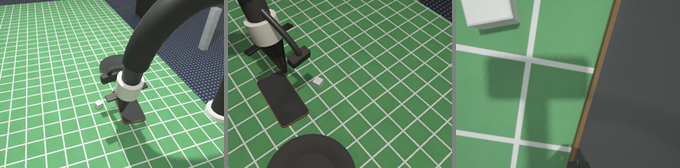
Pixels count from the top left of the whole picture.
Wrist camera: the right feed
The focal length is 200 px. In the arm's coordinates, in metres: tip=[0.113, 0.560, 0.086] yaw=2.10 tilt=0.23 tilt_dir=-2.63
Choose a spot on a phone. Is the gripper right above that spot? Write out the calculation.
Phone: pixel (648, 88)
Where the gripper would land: (572, 138)
Gap right in the picture ≈ 0.041 m
Gap up in the picture ≈ 0.033 m
Picture right, in the arm's axes = (cos(yaw), sin(yaw)) = (cos(2.10), sin(2.10)) = (-0.505, 0.863)
Picture up, in the arm's axes = (-sin(yaw), cos(yaw)) = (-0.863, -0.505)
Move = gap right · picture right + gap up · picture up = 0.041 · (-0.505, 0.863) + 0.033 · (-0.863, -0.505) = (-0.049, 0.019) m
New position = tip + move = (0.113, 0.560) + (-0.049, 0.019) = (0.064, 0.579) m
Distance to move = √((-0.049)² + 0.019²) = 0.053 m
Lined up (within 0.02 m)? 0.053 ≥ 0.02, so no
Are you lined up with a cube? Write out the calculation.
Cube: pixel (490, 13)
Where the gripper would land: (572, 138)
Gap right in the picture ≈ -0.038 m
Gap up in the picture ≈ 0.071 m
Picture right, in the arm's axes = (cos(yaw), sin(yaw)) = (cos(2.10), sin(2.10)) = (-0.505, 0.863)
Picture up, in the arm's axes = (-sin(yaw), cos(yaw)) = (-0.863, -0.505)
Move = gap right · picture right + gap up · picture up = -0.038 · (-0.505, 0.863) + 0.071 · (-0.863, -0.505) = (-0.042, -0.069) m
New position = tip + move = (0.113, 0.560) + (-0.042, -0.069) = (0.071, 0.491) m
Distance to move = √((-0.042)² + (-0.069)²) = 0.081 m
Lined up (within 0.02 m)? 0.081 ≥ 0.02, so no
